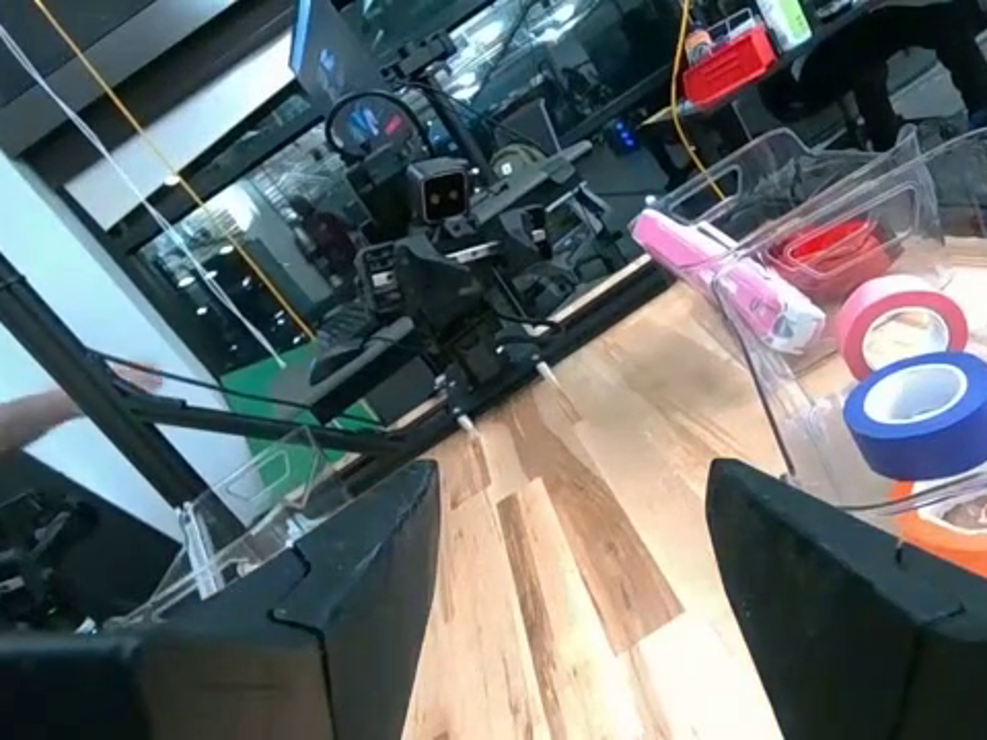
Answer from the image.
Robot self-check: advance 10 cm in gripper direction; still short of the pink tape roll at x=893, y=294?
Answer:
yes
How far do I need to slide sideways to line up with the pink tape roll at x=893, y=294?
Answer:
18.6 cm to the right
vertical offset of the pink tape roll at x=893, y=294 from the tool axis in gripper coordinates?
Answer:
3.0 cm down
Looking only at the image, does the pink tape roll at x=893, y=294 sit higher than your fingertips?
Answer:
yes
